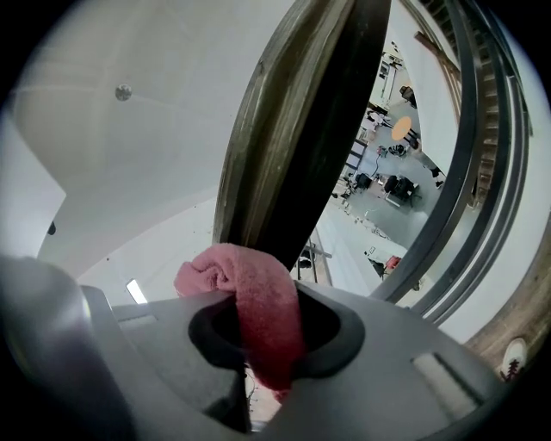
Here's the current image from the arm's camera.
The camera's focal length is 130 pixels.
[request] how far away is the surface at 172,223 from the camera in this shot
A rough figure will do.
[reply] 3.0 m
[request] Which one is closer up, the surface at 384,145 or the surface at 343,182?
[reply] the surface at 384,145
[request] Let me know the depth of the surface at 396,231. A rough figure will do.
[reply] 3.1 m
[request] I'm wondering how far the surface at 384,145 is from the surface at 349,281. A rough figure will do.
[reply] 6.7 m
